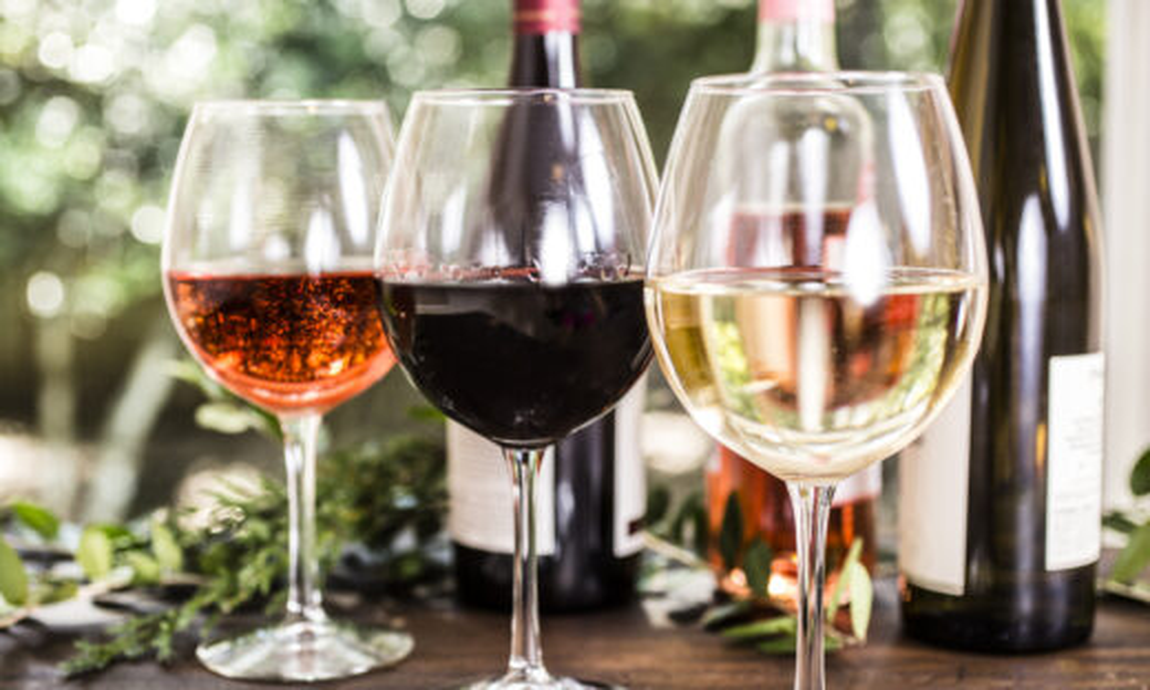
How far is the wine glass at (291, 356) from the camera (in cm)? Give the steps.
Opposite edges: (273, 101), (298, 680)
Real span ≈ 22.7 cm
Span in pixels = √((298 - 273)² + (680 - 101)²) = 580 px
Focal length ≈ 2580 px
Distance = focal length × real span / span in pixels = 2580 × 22.7 / 580 = 101.0 cm
